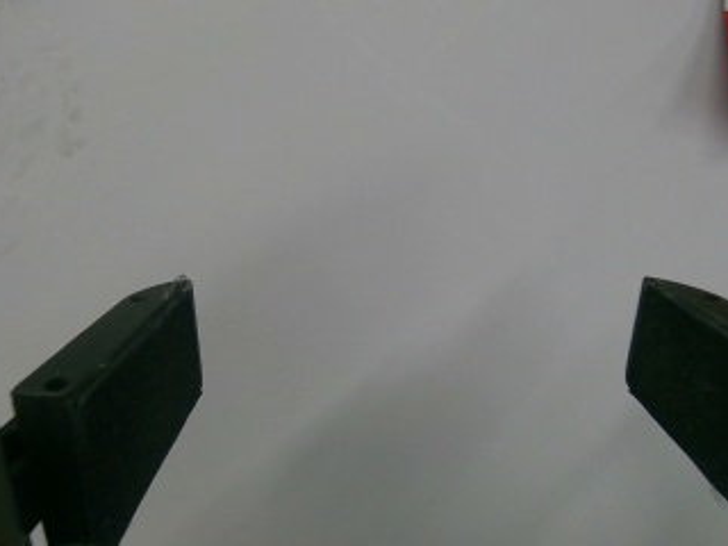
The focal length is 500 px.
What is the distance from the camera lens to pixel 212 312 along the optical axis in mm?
165

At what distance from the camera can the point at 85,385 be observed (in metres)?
0.062

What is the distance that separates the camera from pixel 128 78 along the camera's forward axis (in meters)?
0.243

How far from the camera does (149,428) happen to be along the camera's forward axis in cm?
7.7

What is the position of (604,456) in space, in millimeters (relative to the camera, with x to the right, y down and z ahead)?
(61, 47, 125)

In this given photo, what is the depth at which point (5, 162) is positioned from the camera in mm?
222

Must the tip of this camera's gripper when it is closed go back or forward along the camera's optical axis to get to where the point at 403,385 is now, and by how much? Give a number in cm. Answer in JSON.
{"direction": "forward", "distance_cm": 2.9}

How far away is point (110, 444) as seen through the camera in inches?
2.63

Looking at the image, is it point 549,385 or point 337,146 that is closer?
point 549,385

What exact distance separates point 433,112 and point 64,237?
15.5 centimetres

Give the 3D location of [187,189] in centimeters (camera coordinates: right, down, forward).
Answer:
(-7.1, -3.3, 19.7)

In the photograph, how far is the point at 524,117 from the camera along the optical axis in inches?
7.55

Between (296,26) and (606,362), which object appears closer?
(606,362)

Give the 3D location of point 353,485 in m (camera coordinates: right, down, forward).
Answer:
(-0.003, 0.056, 0.130)

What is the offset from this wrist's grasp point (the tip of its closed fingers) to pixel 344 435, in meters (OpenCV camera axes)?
(-0.014, 0.038, 0.024)

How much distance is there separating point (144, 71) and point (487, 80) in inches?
6.59

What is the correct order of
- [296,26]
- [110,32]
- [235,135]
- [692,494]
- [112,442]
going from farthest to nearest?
[110,32]
[296,26]
[235,135]
[692,494]
[112,442]

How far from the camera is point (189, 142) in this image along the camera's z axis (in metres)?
0.211

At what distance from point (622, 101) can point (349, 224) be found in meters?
0.116

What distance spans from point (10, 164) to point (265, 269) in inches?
5.67

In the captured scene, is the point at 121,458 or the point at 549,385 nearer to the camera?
the point at 121,458

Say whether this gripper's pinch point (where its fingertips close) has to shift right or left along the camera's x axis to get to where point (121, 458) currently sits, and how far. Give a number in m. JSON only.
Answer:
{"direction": "left", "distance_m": 0.043}

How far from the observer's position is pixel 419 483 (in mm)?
128

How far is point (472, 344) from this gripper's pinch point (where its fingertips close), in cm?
4.2

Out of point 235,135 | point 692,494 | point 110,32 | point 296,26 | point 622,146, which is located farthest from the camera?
point 110,32

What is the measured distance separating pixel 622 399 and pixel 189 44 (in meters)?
0.249
